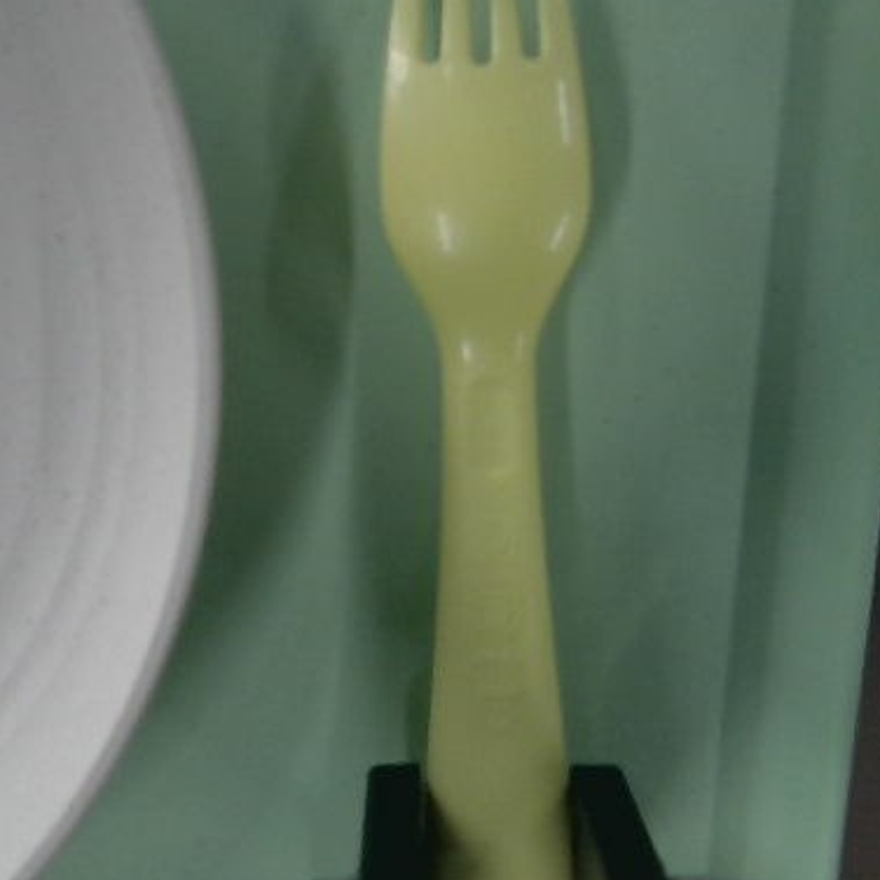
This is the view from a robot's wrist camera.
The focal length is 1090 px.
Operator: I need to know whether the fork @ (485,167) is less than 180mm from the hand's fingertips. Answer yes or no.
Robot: Yes
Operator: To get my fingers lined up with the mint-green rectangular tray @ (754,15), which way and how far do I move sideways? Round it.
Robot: 3cm to the right
